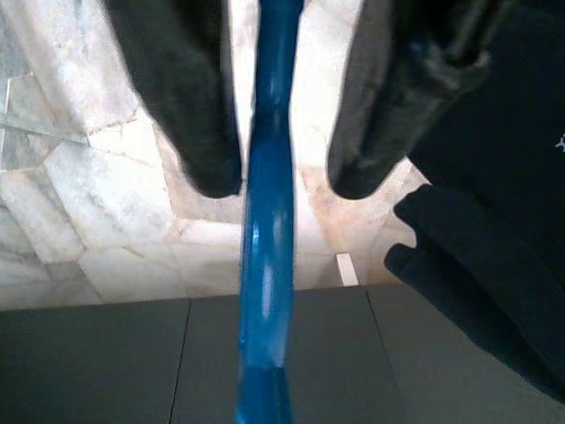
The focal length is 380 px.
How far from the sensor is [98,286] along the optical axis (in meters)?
1.065

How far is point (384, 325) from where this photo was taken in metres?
0.729

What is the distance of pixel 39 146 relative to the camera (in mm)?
828

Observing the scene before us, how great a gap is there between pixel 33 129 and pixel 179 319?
20.44 inches

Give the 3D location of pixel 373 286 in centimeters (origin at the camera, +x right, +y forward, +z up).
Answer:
(19.7, 82.2, -16.1)

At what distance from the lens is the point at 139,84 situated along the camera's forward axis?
0.062m

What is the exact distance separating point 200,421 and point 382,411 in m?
0.281

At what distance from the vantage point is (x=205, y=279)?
107.7 centimetres

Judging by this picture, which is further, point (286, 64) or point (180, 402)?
point (180, 402)

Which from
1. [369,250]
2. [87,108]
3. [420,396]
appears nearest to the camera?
[420,396]

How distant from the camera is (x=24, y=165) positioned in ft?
2.793

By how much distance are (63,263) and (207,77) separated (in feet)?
3.685

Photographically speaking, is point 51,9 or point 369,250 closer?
point 51,9

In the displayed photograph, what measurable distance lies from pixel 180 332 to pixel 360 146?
741mm

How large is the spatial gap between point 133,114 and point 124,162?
120 mm

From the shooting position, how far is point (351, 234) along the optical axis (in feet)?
3.349

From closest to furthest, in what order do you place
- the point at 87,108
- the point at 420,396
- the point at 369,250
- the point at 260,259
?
1. the point at 260,259
2. the point at 420,396
3. the point at 87,108
4. the point at 369,250

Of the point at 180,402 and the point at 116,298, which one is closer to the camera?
the point at 180,402

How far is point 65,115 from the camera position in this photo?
0.795 metres

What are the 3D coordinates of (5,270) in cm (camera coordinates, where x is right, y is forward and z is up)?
(-75.8, 101.1, -16.0)

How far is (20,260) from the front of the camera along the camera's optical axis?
0.994 meters

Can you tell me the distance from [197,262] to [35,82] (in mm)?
562

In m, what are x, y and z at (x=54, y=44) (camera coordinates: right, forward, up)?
(-0.439, 0.717, 0.324)
